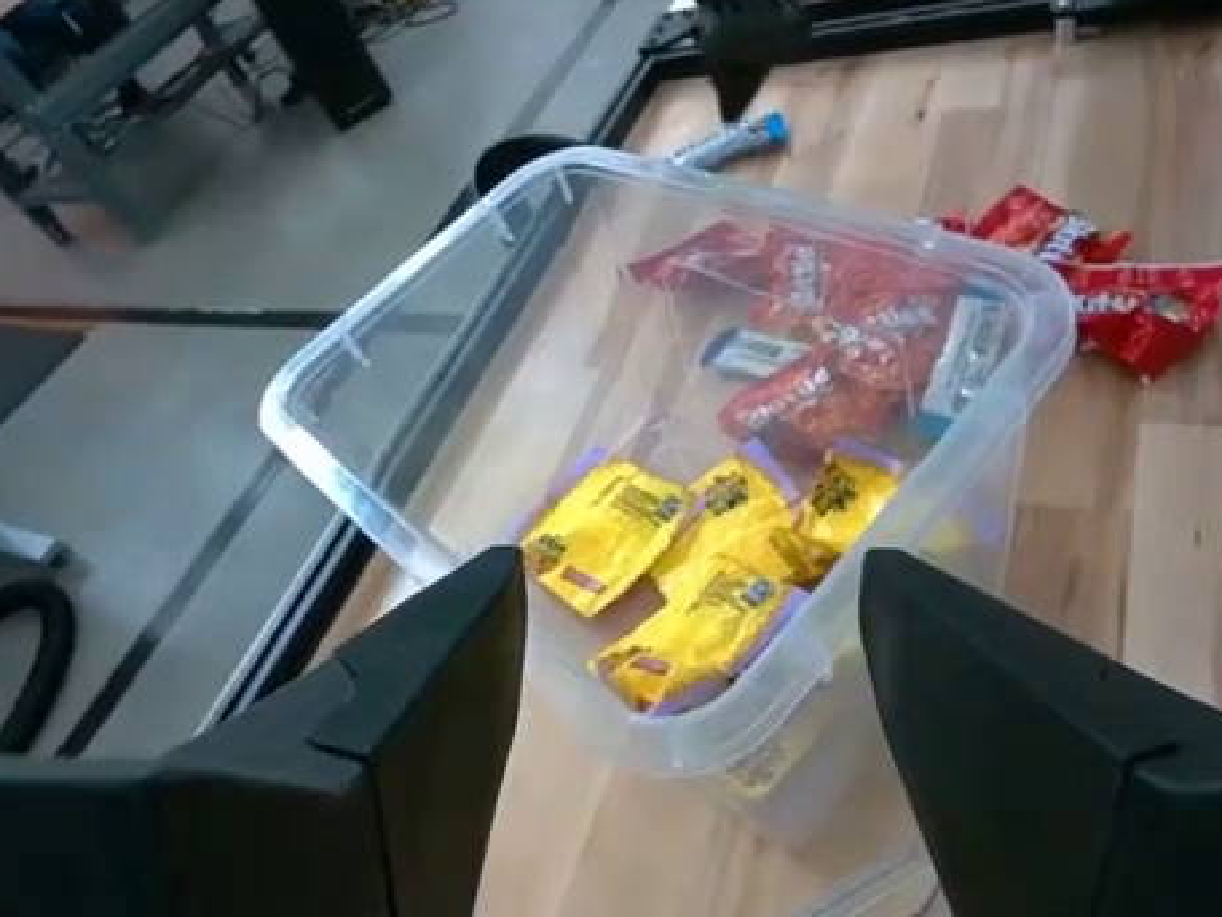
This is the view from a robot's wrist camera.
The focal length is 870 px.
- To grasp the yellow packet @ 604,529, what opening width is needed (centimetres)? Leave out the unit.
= 6.9
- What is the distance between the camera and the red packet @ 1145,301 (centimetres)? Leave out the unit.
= 39.5
